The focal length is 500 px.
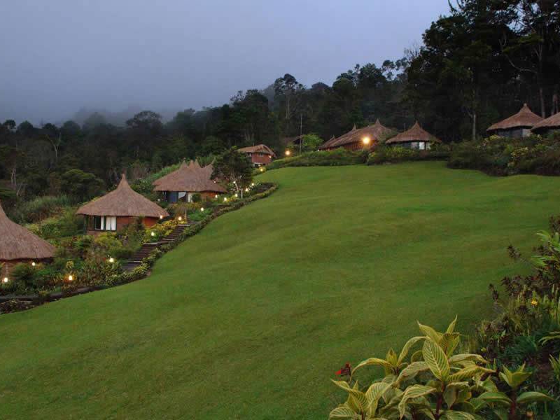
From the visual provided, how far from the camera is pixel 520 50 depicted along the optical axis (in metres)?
44.2

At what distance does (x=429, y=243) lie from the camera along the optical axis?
14812 millimetres

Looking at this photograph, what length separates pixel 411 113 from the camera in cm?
6798

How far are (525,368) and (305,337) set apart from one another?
4710mm

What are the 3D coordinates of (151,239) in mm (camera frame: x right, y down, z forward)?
(-6599, 1528, 25328)

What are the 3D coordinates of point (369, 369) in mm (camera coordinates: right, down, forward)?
(1226, 2176, 6857)

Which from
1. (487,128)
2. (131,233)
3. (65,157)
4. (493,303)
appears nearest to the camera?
(493,303)

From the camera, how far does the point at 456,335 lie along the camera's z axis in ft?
13.6

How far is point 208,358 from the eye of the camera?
8576 mm

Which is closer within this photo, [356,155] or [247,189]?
[247,189]

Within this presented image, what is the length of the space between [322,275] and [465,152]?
24388 mm

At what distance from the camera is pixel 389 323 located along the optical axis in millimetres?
8562

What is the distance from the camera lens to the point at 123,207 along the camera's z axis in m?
31.5

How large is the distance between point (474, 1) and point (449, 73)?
9.83 m

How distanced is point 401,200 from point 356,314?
14036 millimetres

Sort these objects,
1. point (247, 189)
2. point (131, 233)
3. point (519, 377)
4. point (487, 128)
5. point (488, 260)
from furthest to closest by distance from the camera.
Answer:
point (487, 128), point (247, 189), point (131, 233), point (488, 260), point (519, 377)

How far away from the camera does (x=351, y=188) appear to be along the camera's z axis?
30877 mm

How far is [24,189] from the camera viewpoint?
2282 inches

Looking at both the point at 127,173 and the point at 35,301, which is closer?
the point at 35,301

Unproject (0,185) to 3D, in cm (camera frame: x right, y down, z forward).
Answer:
(-3394, -302, 5918)

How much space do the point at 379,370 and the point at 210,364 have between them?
9.80 feet

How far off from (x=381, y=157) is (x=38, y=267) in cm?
2763

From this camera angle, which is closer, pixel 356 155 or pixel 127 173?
pixel 356 155
